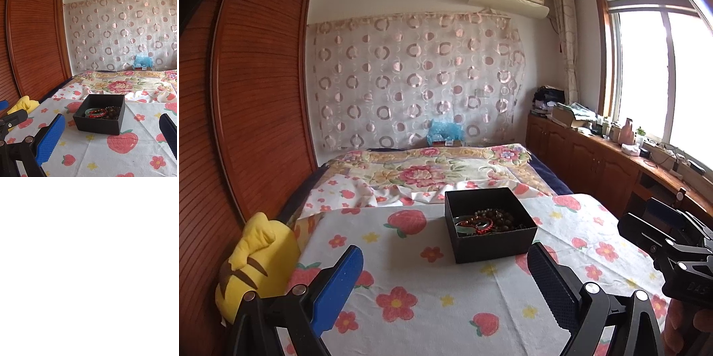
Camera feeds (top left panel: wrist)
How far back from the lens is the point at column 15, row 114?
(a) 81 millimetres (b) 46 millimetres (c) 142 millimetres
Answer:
(c)
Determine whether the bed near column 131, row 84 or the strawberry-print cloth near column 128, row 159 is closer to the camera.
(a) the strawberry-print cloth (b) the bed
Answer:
(a)
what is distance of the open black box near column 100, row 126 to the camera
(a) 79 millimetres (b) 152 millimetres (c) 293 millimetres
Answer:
(c)
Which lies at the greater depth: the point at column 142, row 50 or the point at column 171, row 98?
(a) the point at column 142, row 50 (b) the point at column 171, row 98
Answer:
(a)
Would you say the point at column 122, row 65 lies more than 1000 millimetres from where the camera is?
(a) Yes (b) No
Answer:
(a)
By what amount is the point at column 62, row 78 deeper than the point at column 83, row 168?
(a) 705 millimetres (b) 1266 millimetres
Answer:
(b)
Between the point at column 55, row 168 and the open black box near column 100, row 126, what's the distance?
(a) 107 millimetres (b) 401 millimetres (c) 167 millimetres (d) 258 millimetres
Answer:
(c)
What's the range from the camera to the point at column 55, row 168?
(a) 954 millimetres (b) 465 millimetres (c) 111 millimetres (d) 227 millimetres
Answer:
(d)
